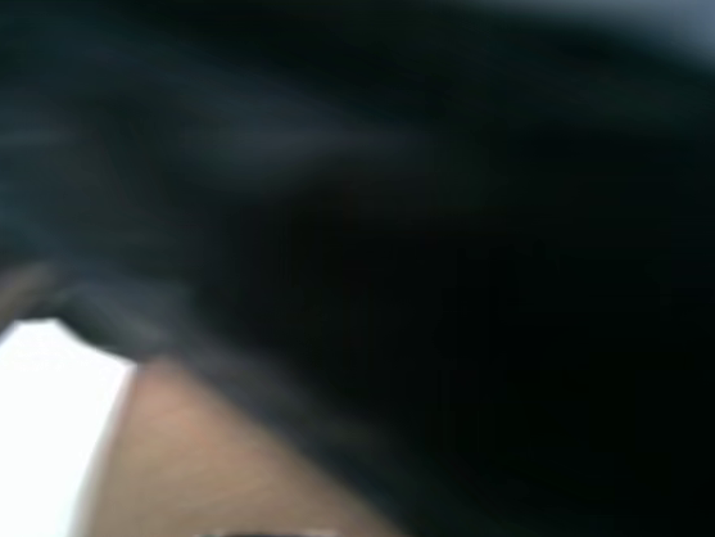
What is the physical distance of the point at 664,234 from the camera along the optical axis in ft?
0.325

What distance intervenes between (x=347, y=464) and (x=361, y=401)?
0.40 inches

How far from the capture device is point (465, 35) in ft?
0.351

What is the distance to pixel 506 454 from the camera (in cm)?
8.3

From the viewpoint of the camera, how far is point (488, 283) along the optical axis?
93 millimetres

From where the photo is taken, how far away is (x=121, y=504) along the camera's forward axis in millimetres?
82

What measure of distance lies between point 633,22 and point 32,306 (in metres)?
0.132

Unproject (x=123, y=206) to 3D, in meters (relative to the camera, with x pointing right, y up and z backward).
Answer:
(-0.043, 0.011, -0.091)

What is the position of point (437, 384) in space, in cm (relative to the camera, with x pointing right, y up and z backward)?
(1.3, -2.0, -8.6)

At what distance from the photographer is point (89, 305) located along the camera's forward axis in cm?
8.7

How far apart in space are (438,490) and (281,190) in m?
0.058

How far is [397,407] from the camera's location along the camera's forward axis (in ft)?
0.277

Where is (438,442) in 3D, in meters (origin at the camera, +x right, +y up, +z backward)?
(0.013, -0.028, -0.083)

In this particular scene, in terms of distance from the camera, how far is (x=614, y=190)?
10.1 cm

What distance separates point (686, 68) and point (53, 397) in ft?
0.458

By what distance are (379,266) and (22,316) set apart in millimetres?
63

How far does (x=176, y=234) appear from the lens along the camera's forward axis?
3.55 inches
